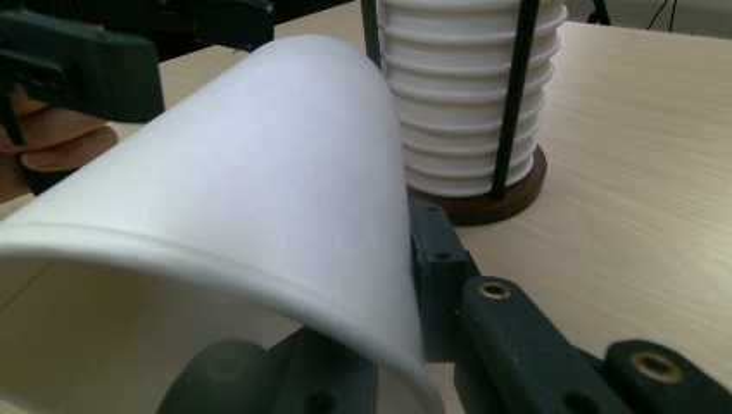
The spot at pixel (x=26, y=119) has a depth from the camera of 16.1 centimeters.
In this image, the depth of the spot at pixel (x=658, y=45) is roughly 37.4 centimeters.
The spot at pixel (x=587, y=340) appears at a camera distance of 14.6 centimeters.
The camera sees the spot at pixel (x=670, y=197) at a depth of 20.4 centimeters.
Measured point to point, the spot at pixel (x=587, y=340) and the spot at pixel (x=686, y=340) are 3.6 centimeters apart.
